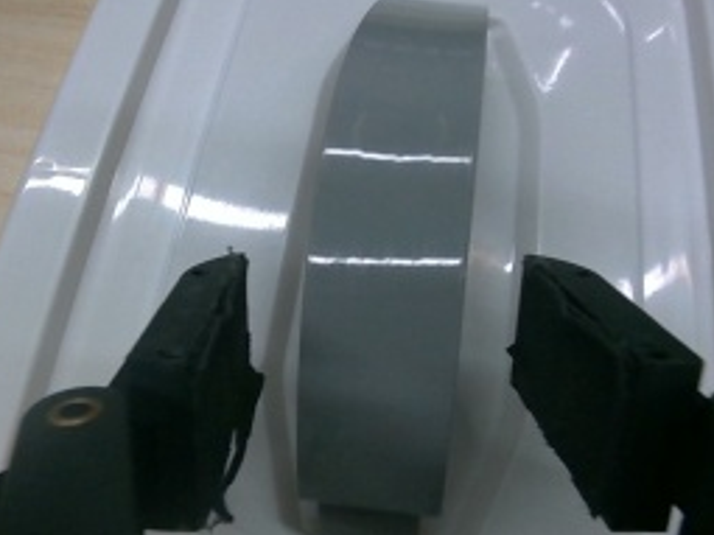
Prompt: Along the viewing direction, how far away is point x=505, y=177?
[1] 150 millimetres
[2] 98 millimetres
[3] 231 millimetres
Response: 1

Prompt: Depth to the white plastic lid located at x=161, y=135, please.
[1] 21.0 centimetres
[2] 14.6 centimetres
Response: 2

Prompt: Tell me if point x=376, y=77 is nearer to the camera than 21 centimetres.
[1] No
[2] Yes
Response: 2

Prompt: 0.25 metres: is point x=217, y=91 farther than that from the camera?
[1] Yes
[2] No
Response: 2

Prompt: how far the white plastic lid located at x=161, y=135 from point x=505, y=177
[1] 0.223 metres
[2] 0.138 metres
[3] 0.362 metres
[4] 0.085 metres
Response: 4

